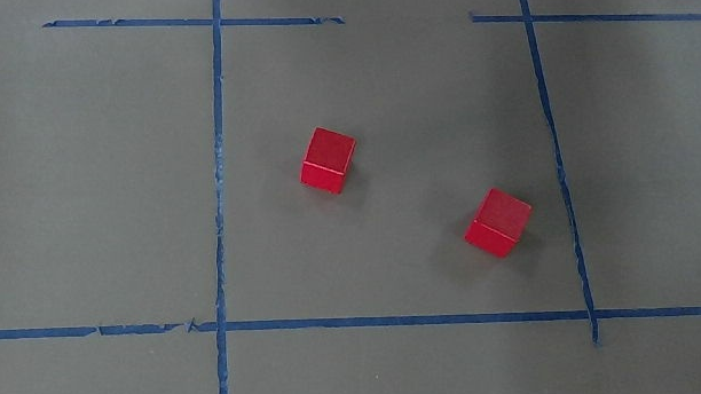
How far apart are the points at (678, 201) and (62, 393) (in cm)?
72.4
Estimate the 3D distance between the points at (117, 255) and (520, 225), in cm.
43.9
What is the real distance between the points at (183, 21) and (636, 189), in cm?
58.4
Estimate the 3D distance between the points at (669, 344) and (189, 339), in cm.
51.2
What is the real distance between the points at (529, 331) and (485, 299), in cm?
5.7
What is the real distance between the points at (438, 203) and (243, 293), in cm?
24.9
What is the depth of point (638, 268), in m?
0.88
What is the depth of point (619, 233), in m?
0.90
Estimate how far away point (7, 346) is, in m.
0.82
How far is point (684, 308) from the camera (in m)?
0.87
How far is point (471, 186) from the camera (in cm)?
91.8
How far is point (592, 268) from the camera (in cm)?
88.2
